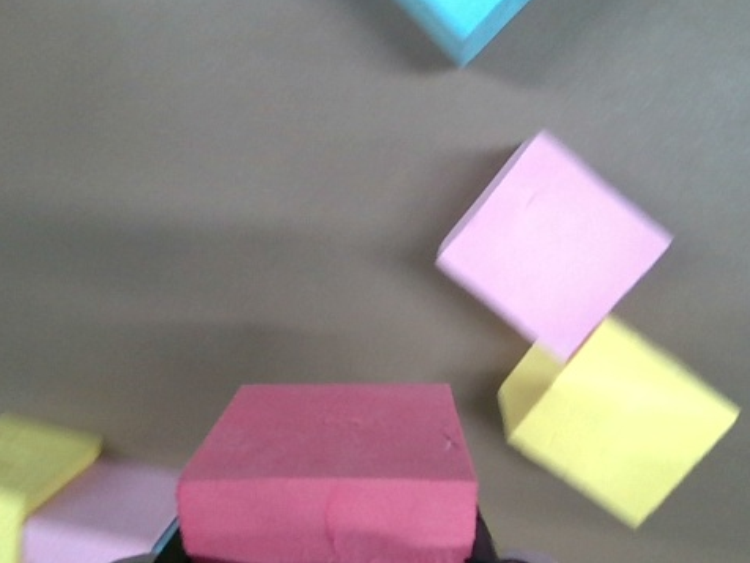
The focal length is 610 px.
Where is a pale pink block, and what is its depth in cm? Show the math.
Location: (552, 246)
Opposite edges: (484, 192), (616, 302)
Size in pixels = sqrt((616 - 484)**2 + (302 - 192)**2) = 172 px
True size ~ 6.3 cm
Depth = focal length * true size / size in pixels = 610 * 6.3 / 172 = 22.3 cm
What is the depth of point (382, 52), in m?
0.271
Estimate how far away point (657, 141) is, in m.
0.265
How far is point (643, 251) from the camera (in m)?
0.219
